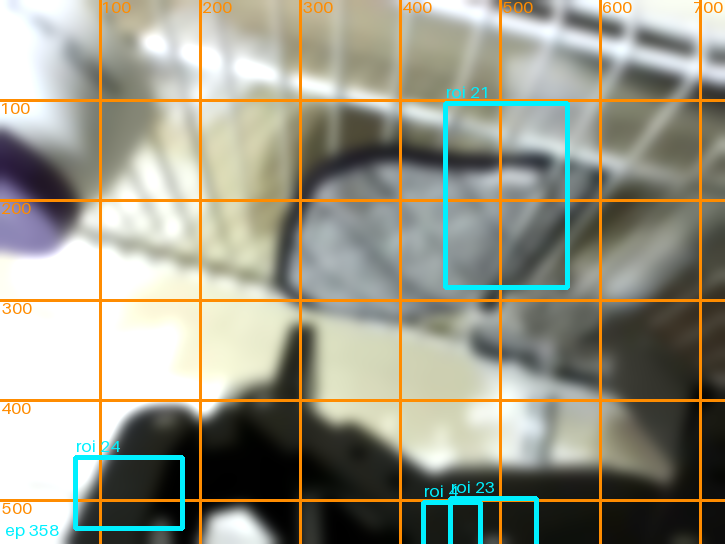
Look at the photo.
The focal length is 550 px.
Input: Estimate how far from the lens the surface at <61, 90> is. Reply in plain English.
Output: It's about 8.3 inches away.
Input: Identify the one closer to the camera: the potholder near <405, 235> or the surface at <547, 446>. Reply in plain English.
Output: the potholder near <405, 235>
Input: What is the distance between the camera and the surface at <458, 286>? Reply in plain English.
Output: 12.7 inches, roughly.
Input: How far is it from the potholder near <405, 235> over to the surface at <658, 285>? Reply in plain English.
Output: Somewhere around 5.7 inches.
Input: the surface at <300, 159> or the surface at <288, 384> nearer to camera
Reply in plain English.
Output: The surface at <288, 384>, it seems.
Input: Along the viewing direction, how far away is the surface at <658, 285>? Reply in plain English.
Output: Looks like 11.9 inches.
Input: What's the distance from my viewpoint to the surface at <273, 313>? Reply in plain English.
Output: It's about 18.5 inches away.
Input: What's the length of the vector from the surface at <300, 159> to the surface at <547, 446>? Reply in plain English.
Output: 12.6 inches
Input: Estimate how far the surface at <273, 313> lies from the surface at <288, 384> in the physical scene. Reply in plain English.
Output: ~13.8 inches
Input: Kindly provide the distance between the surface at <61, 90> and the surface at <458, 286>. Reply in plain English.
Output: About 8.6 inches, straight-line.
